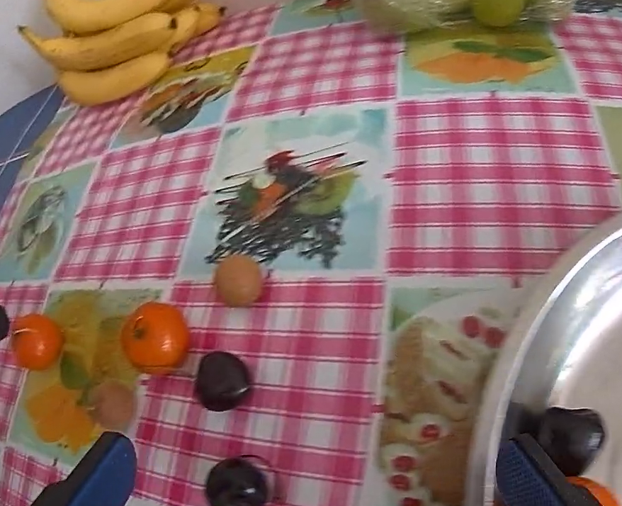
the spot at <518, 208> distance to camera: 8 inches.
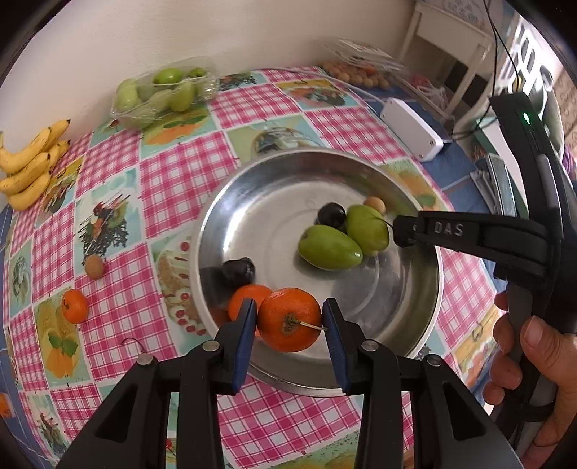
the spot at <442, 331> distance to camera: 7 inches.
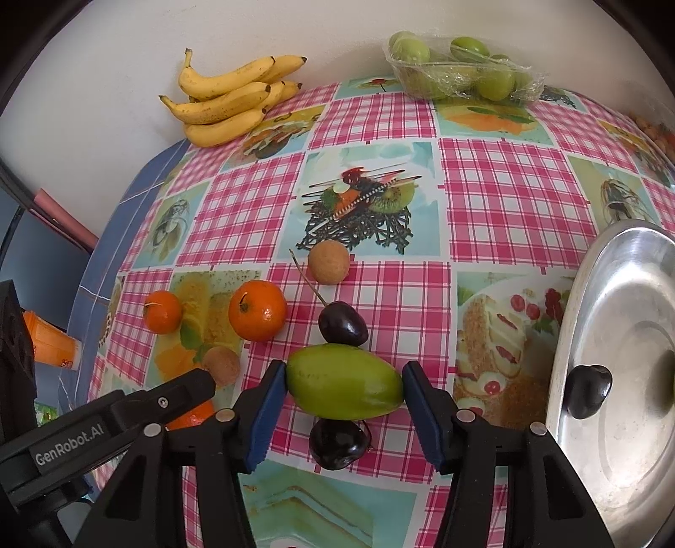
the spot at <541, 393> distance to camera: 4 inches.
